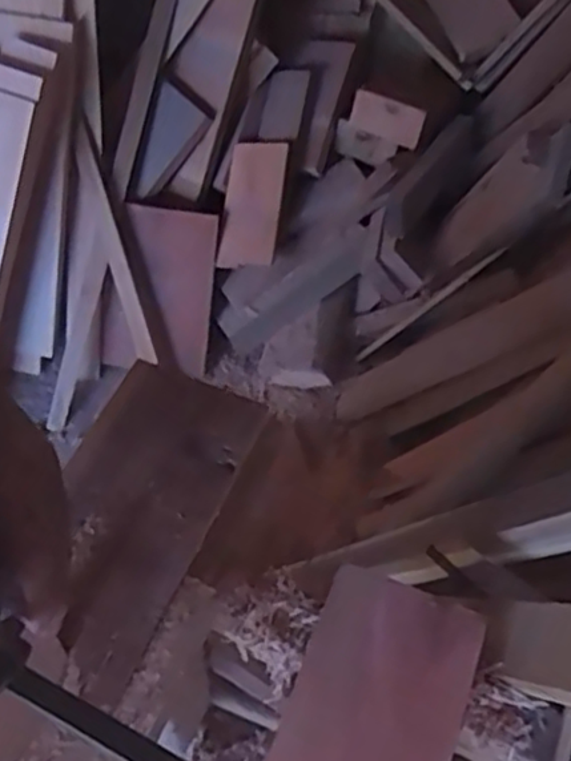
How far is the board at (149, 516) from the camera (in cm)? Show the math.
Edges: (232, 392), (76, 692)
Physical size ≈ 23.9 cm
Size in pixels = sqrt((232 - 76)^2 + (692 - 392)^2) = 338 px
Focal length ≈ 790 px
Depth = focal length * physical size / size in pixels = 790 * 23.9 / 338 = 55.9 cm
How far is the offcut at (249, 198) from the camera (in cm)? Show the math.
Edges: (262, 141), (245, 265)
Physical size ≈ 20.9 cm
Size in pixels = sqrt((262 - 245)^2 + (265 - 141)^2) = 125 px
Depth = focal length * physical size / size in pixels = 790 * 20.9 / 125 = 132.1 cm
